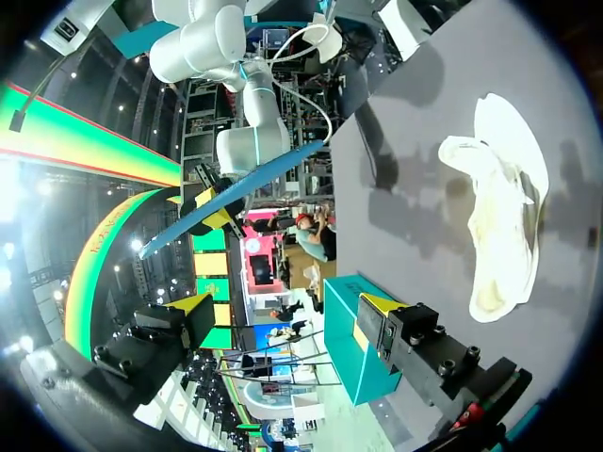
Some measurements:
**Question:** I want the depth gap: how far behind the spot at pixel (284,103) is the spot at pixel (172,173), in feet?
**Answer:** 7.1 feet.

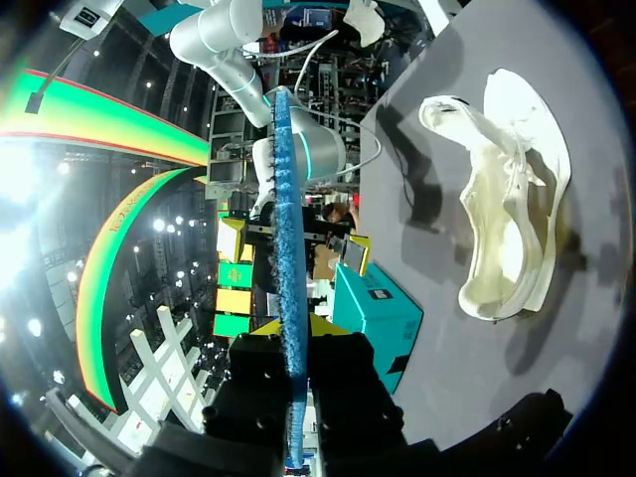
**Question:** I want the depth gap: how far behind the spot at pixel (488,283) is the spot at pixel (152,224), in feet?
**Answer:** 13.7 feet.

